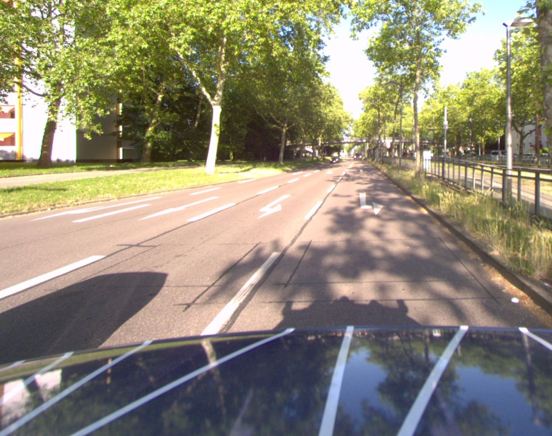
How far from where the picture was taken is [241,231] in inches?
329

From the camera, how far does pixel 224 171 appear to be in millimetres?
27103

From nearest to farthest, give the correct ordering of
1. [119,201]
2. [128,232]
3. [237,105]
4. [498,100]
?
[128,232] → [119,201] → [498,100] → [237,105]

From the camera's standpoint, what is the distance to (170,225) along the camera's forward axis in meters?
9.66

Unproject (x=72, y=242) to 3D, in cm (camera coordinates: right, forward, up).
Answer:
(-416, 853, -41)

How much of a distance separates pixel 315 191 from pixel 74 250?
9.92 m

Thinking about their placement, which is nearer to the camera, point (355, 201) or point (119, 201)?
point (355, 201)

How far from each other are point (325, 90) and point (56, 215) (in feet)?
106

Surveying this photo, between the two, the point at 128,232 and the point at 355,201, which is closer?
the point at 128,232

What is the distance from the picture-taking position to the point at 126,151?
4695 cm

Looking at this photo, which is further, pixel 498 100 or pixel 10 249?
pixel 498 100

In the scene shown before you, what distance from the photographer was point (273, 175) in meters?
29.5

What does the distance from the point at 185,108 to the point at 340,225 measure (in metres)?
36.0

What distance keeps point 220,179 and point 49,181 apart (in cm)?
796

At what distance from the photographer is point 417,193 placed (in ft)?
34.7

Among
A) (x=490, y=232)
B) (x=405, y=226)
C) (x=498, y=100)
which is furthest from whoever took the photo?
(x=498, y=100)

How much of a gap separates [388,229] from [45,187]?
1427 centimetres

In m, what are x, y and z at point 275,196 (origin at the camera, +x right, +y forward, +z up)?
(0.09, 14.63, 0.92)

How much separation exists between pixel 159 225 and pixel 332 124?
52.0 metres

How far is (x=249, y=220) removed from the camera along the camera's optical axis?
9.55 m

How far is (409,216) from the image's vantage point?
8.42 meters

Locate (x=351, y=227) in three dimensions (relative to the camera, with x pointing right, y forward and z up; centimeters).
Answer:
(178, 775, -24)

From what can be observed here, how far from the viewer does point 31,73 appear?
20.7 meters
